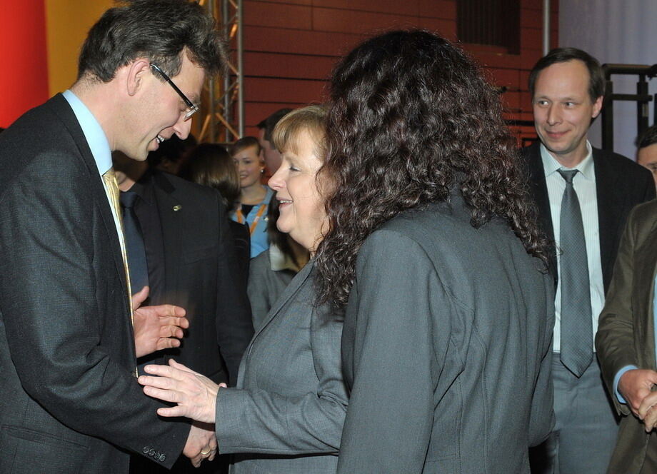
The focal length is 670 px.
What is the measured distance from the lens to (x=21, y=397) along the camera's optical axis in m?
1.49

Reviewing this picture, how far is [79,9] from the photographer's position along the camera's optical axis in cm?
504

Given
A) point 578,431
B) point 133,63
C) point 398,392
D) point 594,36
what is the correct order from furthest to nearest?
point 594,36
point 578,431
point 133,63
point 398,392

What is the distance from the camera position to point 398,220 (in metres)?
1.14

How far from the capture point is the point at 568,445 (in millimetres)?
2396

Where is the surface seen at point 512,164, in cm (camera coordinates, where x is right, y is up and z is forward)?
(35, 14, 130)

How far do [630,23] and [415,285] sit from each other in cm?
599

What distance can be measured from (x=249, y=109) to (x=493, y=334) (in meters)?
7.36

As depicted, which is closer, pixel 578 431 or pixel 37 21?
pixel 578 431

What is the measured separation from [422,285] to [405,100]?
0.34 metres

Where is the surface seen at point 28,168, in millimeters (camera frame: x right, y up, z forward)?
(-628, 144, 1405)

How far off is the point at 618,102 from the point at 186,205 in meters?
5.42

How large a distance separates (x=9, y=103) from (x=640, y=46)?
521 cm

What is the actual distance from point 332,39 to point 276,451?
25.5 feet

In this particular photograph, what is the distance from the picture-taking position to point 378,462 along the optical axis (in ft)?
3.55

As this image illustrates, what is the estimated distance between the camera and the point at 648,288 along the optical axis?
2027mm

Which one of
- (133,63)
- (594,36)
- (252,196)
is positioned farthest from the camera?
(594,36)

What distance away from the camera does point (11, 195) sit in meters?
1.38

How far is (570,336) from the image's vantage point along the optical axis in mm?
2348

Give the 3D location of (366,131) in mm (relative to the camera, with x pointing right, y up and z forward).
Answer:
(69, 190, 1211)

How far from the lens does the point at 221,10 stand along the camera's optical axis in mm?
7012

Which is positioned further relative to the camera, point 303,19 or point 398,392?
point 303,19

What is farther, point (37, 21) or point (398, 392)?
point (37, 21)
